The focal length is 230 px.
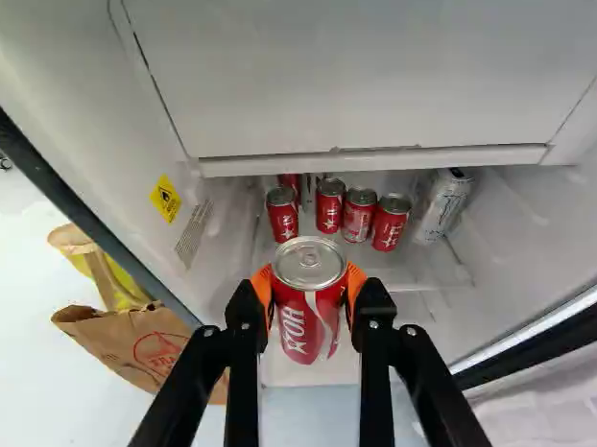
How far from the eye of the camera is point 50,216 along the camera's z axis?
1205mm

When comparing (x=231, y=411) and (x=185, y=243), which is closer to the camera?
(x=231, y=411)

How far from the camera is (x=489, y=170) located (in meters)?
0.319

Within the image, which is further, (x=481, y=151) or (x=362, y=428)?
(x=481, y=151)

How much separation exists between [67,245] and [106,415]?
48.9 centimetres

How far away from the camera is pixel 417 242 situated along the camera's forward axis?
1.406 ft

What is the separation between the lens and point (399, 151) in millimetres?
214

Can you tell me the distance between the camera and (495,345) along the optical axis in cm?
32.4

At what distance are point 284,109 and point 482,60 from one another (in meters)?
0.142

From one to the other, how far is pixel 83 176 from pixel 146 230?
0.051 meters

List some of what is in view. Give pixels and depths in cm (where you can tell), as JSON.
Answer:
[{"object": "red can", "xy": [312, 323], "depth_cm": 16.9}, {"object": "silver can", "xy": [440, 206], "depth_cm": 36.6}, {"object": "shelf", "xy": [419, 269]}]

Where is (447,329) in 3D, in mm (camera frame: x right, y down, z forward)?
(294, 209, 429)

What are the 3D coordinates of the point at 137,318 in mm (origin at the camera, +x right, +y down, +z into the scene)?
(-328, 196, 471)

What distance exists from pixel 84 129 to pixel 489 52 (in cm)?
25.0

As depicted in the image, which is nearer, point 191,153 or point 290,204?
point 191,153

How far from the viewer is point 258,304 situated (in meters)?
0.140

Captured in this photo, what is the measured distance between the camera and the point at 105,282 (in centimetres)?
73.9

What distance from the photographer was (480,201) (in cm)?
34.1
